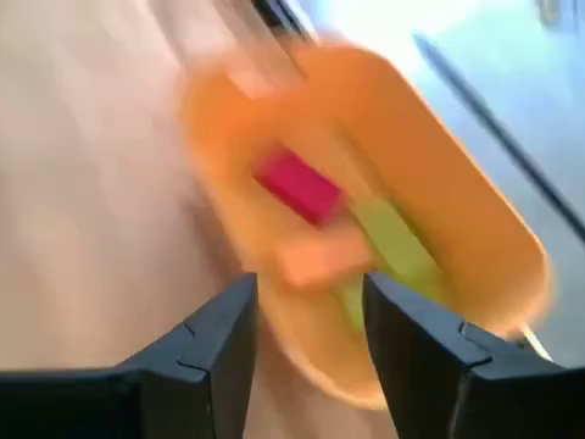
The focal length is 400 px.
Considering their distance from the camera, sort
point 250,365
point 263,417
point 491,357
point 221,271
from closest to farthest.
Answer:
point 491,357
point 250,365
point 263,417
point 221,271

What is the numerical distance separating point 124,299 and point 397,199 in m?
0.192

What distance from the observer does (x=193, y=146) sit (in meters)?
0.222

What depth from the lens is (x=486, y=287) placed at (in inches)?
9.36

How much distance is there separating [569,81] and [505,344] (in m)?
1.501

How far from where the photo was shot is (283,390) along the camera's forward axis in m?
0.226

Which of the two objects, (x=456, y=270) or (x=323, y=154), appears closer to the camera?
(x=456, y=270)

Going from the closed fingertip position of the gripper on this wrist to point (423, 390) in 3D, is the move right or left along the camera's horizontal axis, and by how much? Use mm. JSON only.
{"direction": "right", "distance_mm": 17}

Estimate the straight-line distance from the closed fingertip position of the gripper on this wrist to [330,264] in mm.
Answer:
144

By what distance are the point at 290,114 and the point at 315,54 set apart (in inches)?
1.82

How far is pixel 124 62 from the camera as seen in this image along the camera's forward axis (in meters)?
0.310

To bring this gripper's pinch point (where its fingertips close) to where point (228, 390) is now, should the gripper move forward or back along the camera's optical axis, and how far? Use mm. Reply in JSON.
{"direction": "back", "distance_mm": 38}

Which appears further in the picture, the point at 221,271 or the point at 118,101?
the point at 118,101

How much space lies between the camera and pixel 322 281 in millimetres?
245

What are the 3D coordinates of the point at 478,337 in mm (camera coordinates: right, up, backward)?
(32, -20, -70)

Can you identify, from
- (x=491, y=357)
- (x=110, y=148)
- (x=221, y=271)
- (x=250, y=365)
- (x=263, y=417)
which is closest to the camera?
(x=491, y=357)

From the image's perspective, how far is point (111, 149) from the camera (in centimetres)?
27.2

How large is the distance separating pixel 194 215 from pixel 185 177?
0.099 ft

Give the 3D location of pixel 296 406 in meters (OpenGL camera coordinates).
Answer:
(0.002, -0.106, -0.224)

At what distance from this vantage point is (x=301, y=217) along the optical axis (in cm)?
27.0

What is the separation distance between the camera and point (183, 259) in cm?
24.8

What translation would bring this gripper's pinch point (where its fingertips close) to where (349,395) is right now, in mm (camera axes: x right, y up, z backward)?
(17, -57, -61)

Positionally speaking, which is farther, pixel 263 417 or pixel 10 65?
pixel 10 65

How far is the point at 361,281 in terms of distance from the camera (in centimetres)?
25.7

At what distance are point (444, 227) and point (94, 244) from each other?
0.721ft

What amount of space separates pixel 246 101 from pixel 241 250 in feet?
0.337

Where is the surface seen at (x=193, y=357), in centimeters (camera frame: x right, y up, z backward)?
(-1.6, -2.2, -6.2)
